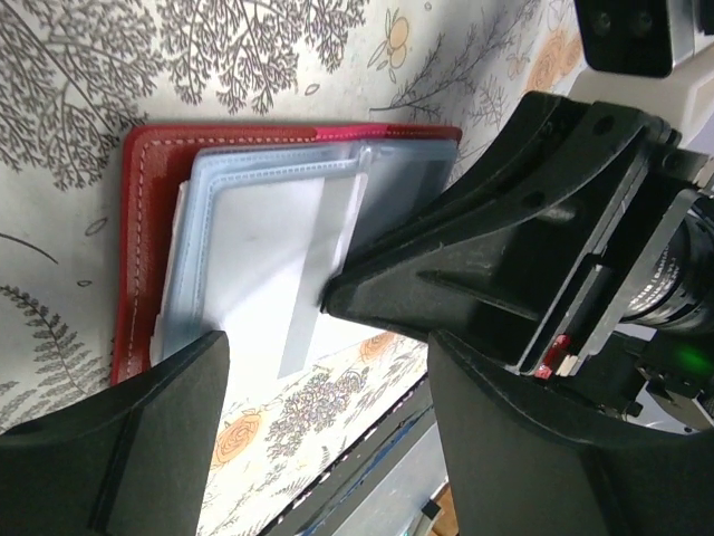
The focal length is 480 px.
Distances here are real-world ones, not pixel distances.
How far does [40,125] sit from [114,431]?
59 mm

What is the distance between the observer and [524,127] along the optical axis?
192mm

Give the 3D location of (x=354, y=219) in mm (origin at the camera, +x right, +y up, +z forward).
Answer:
(-1, 17, 167)

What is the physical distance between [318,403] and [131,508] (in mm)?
184

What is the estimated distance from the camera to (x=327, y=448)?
0.305 meters

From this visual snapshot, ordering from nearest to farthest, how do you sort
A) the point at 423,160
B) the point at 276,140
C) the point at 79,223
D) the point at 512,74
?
the point at 79,223 → the point at 276,140 → the point at 423,160 → the point at 512,74

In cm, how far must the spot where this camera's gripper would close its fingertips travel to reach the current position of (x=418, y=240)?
4.9

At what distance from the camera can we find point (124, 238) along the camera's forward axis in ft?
0.367

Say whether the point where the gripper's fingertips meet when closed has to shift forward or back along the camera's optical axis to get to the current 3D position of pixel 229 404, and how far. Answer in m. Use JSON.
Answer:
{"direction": "forward", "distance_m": 0.025}

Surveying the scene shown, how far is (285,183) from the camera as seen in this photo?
0.436 feet

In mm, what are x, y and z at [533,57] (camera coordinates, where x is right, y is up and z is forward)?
(92, 110, 254)

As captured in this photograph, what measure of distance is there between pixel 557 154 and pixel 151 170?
13.5cm

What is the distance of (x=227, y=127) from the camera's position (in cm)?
12.0

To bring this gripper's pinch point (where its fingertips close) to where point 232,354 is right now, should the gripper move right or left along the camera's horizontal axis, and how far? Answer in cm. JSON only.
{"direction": "left", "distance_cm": 3.2}

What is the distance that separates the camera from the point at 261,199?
0.424 feet

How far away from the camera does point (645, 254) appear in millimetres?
171

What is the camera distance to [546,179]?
167mm

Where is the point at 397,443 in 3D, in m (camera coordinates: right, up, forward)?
(0.036, -0.159, 0.432)

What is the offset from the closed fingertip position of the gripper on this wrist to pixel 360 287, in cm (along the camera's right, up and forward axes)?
(1.0, 1.4, 1.5)

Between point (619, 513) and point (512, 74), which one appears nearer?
point (619, 513)

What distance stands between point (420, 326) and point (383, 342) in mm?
109

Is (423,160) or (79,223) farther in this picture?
(423,160)

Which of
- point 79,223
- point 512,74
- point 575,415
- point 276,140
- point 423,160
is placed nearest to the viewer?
point 575,415

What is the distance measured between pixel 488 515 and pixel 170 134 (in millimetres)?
105

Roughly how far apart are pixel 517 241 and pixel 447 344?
0.215 feet

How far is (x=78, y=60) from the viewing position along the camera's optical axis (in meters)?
0.087

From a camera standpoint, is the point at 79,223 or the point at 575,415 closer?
the point at 575,415
